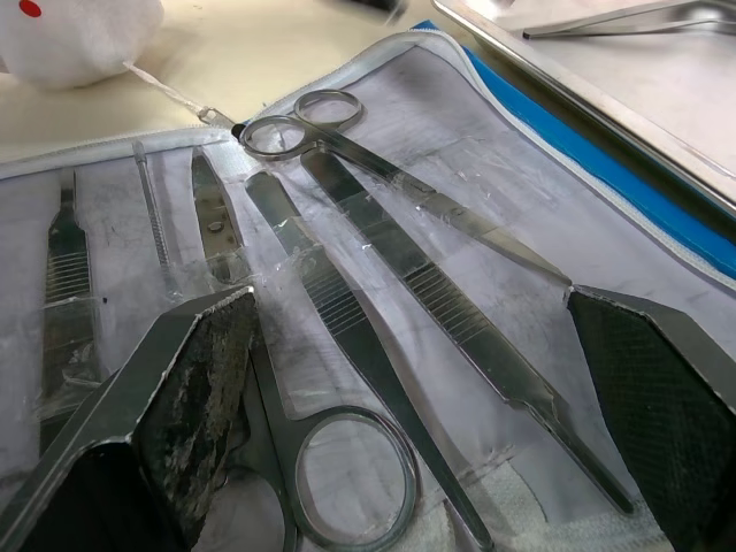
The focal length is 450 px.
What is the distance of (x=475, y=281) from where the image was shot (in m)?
0.11

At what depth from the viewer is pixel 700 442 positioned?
0.06 m

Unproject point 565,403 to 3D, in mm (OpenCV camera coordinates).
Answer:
(38, 26, 89)

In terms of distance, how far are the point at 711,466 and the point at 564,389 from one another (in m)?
0.03

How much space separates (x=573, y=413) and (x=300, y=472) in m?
0.05

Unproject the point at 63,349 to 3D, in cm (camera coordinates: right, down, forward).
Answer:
(-6.7, 1.7, 9.6)

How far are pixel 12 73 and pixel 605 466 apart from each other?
0.766 feet

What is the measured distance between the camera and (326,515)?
0.08m

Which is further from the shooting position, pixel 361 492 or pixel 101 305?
pixel 101 305

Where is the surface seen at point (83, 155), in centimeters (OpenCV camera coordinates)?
(-9.0, -3.6, 13.9)

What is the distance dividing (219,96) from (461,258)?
11.6 centimetres

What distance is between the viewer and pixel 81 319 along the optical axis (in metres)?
0.10

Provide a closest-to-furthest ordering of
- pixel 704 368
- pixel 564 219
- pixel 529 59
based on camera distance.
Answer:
pixel 704 368, pixel 564 219, pixel 529 59

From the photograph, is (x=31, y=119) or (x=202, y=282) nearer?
(x=202, y=282)

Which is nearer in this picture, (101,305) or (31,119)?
(101,305)

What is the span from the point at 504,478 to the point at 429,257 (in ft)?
0.17

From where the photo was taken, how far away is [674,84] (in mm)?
167

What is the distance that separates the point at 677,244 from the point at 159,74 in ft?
0.63

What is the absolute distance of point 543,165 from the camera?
0.13 metres

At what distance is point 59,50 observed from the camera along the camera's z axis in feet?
0.55

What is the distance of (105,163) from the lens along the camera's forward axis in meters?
0.14

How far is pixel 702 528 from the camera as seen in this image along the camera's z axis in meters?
0.06

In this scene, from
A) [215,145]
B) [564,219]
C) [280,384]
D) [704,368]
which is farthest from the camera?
[215,145]
